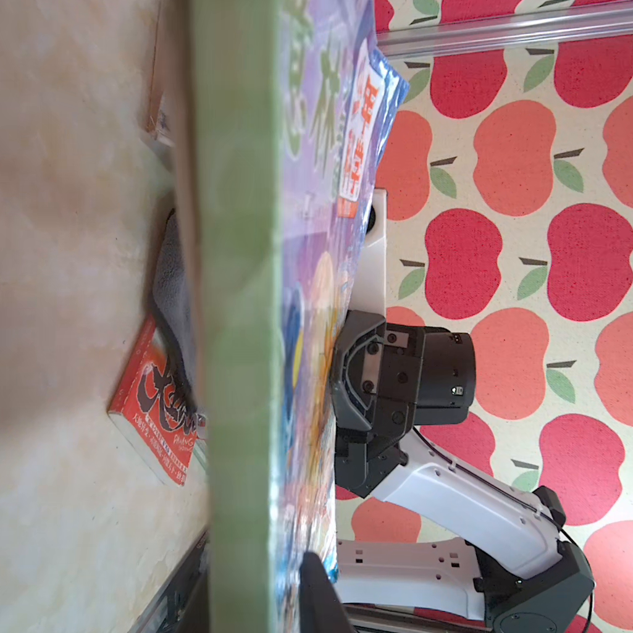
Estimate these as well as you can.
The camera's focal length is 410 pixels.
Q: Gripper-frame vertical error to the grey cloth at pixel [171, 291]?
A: down: 0.056m
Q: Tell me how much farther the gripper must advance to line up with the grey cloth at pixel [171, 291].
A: approx. 0.308m
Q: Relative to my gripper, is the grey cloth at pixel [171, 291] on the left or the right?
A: left
